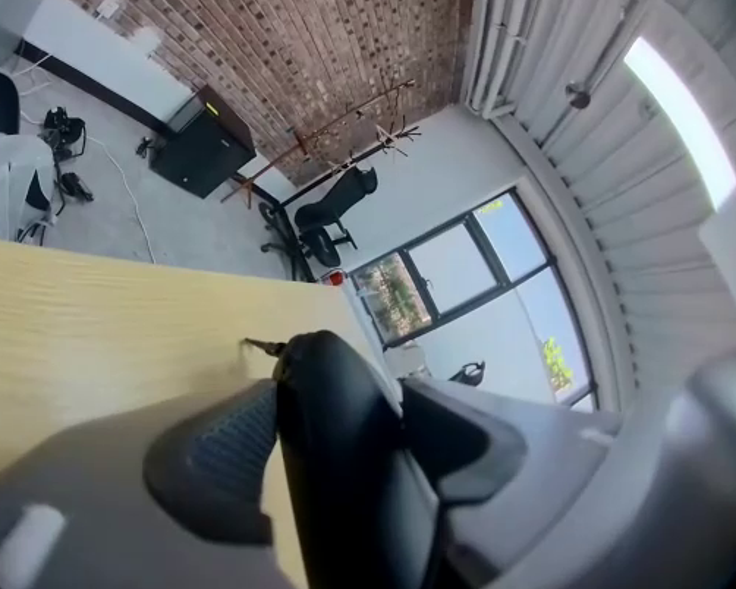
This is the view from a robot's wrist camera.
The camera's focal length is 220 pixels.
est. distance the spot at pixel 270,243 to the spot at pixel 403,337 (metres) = 1.67
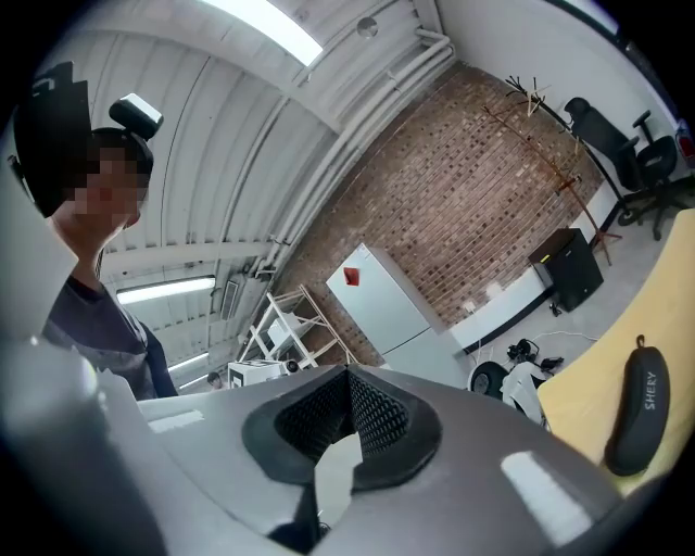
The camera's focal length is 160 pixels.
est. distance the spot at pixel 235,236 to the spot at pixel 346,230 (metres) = 1.52
